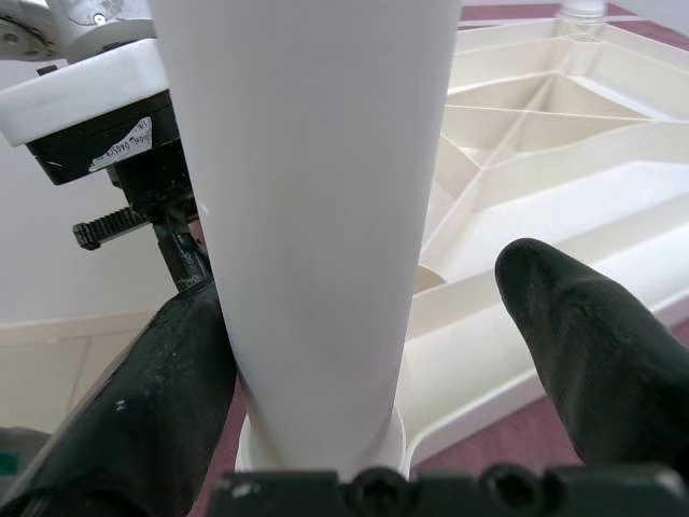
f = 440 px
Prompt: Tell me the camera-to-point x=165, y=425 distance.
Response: 61 millimeters

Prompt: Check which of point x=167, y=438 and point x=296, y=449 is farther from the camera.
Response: point x=296, y=449

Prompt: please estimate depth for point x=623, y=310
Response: 67 millimeters

